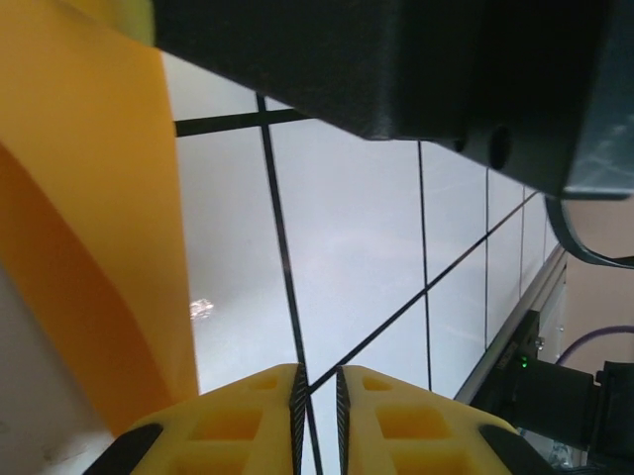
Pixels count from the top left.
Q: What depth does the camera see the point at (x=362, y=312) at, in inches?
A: Around 6.7 inches.
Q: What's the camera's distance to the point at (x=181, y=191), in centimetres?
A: Maybe 10.1 centimetres.
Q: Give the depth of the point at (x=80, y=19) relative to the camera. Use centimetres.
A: Depth: 7.9 centimetres.
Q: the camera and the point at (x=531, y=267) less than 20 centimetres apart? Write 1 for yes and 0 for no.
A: 0
